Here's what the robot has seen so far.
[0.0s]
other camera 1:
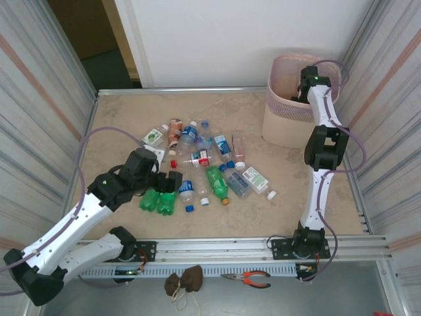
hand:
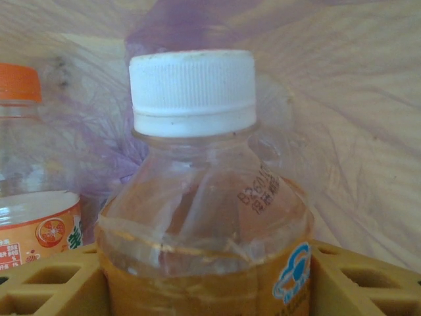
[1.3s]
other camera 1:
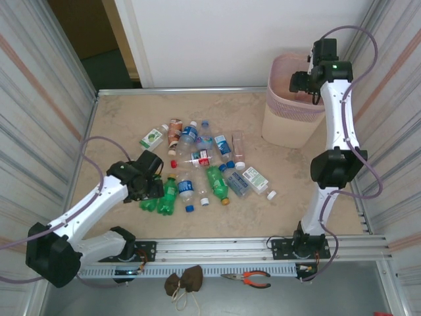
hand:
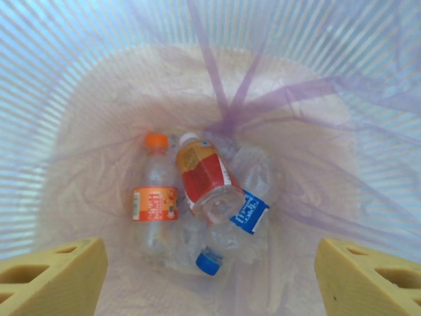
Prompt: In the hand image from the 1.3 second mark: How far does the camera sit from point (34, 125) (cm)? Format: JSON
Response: {"result_cm": 17.3}

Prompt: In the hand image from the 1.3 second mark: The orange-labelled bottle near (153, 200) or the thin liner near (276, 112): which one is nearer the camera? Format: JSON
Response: {"result": "thin liner"}

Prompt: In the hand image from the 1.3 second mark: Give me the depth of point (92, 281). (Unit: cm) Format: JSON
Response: {"result_cm": 8.6}

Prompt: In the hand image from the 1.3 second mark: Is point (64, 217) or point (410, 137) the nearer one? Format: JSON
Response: {"result": "point (410, 137)"}

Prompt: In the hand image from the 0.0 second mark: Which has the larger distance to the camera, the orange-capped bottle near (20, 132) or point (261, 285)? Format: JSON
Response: {"result": "orange-capped bottle near (20, 132)"}

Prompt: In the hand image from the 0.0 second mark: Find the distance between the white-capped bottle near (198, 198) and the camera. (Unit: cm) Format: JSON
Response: {"result_cm": 6.9}

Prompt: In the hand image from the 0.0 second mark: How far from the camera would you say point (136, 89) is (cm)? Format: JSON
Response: {"result_cm": 7.5}

